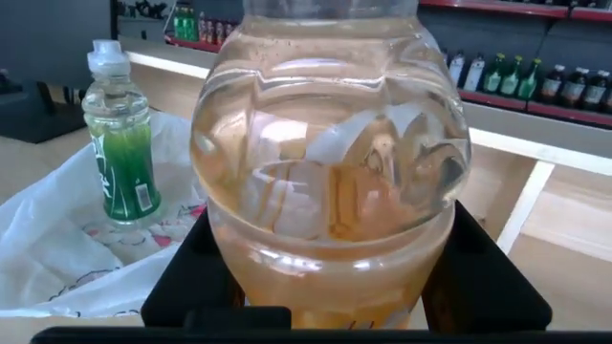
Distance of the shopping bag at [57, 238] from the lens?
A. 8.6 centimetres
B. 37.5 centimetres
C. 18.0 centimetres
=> B.
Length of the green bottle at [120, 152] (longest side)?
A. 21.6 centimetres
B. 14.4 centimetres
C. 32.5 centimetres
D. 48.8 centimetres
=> A.
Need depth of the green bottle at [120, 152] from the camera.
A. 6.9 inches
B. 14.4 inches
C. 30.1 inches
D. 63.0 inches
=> B.
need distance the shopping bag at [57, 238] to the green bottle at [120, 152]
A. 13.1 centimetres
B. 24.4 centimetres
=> A.
